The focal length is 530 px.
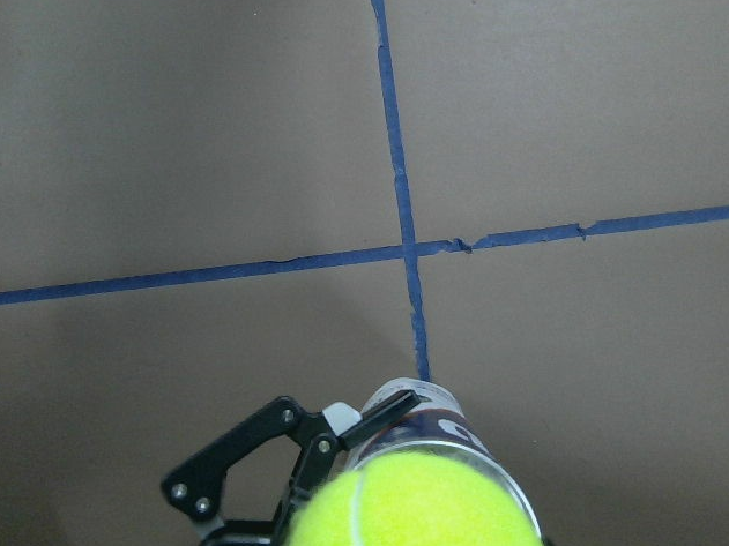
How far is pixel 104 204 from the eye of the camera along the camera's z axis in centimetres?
42.4

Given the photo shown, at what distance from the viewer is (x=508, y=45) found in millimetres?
408

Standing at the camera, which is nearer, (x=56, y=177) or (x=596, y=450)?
(x=596, y=450)

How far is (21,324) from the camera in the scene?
422 mm

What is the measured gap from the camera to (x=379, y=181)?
0.408 meters

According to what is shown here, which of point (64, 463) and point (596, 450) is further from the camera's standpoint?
point (64, 463)

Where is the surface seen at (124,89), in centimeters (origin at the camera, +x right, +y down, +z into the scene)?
(-19.3, -14.8, 42.9)

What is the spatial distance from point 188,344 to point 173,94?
0.199 metres

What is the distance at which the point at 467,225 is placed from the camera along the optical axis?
15.78 inches

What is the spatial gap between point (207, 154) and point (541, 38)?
10.72 inches

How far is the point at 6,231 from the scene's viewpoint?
1.405 feet

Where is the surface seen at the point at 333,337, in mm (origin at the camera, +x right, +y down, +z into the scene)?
(-24, 49, 403)

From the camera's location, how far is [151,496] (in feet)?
1.330

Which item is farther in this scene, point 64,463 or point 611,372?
point 64,463

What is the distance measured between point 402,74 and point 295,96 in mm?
85

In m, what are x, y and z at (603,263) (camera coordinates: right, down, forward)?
(0.175, -0.007, 0.391)

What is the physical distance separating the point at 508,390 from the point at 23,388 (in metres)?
0.374

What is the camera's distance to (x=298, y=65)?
0.419 m

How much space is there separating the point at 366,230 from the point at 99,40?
269 mm

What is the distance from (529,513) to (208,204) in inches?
12.84

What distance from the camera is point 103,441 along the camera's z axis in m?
0.411
